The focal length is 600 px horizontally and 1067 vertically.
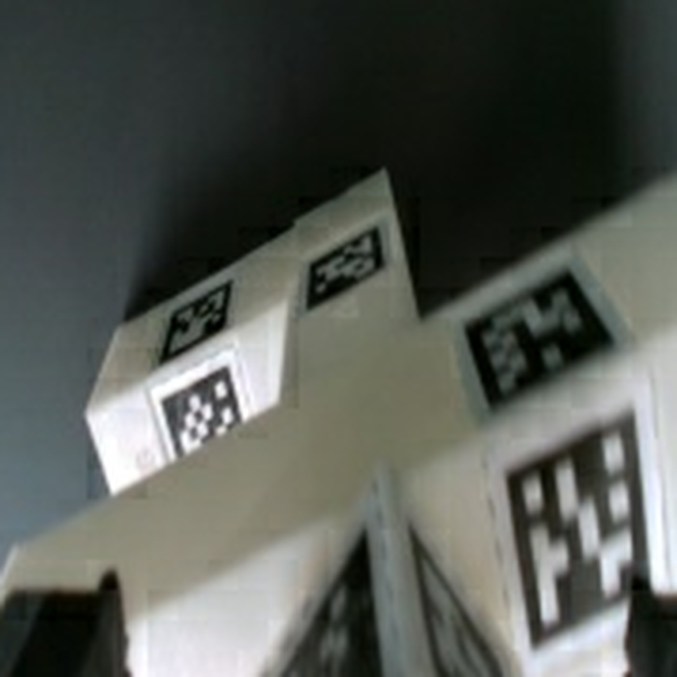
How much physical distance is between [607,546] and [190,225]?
134 mm

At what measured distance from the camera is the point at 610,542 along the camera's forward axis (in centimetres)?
10.5

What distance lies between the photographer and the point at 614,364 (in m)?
0.101

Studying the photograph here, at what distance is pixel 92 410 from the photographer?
0.174 metres

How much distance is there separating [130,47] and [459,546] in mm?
132

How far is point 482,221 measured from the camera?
0.194 m

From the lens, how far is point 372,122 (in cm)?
18.6

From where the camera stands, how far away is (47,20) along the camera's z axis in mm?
177

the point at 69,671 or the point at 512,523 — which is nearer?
the point at 69,671

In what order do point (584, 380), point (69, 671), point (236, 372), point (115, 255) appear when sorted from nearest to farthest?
1. point (69, 671)
2. point (584, 380)
3. point (236, 372)
4. point (115, 255)

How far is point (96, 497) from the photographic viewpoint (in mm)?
211

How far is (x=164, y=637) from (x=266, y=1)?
11.2 cm

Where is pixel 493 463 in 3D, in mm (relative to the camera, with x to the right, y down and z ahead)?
(26, 12, 102)

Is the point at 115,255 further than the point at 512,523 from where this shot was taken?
Yes

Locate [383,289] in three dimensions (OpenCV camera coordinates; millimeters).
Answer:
(11, -7, 148)

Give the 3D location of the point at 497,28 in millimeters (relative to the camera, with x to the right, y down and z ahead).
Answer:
(48, -53, 181)

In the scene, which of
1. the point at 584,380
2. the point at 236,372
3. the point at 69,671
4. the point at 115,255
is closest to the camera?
the point at 69,671

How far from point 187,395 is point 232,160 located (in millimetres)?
45

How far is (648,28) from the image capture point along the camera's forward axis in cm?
18.2

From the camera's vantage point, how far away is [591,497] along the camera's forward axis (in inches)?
4.08

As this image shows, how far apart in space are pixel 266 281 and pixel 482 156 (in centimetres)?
7.2

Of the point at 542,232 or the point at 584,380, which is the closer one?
the point at 584,380
